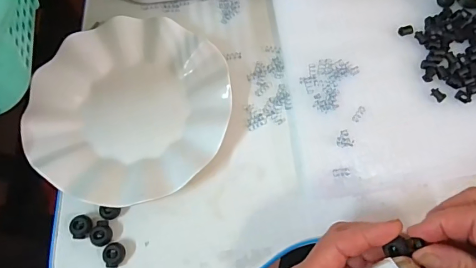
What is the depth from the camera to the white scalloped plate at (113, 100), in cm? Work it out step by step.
Opposite edges: (22, 114), (231, 114)
True size across the line of sight ≈ 19.7 cm
Size in the image = 231 − 22 = 209 px
Focal length ≈ 390 px
Distance = focal length × true size ÷ size in the image = 390 × 19.7 ÷ 209 = 36.8 cm
